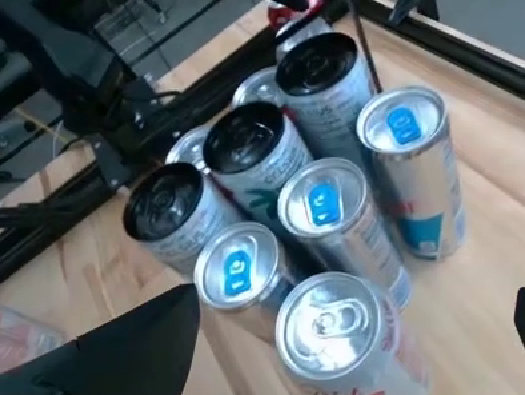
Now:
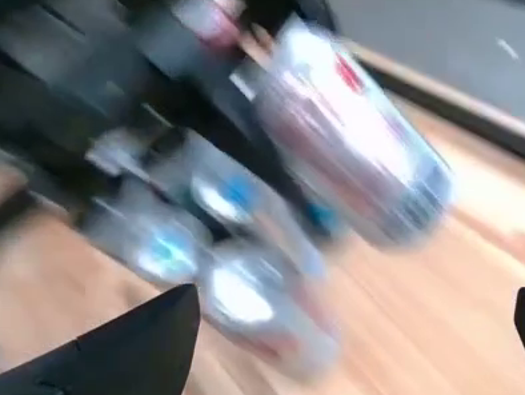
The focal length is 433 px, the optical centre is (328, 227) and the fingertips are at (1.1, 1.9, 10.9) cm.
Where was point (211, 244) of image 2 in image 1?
[295, 273]
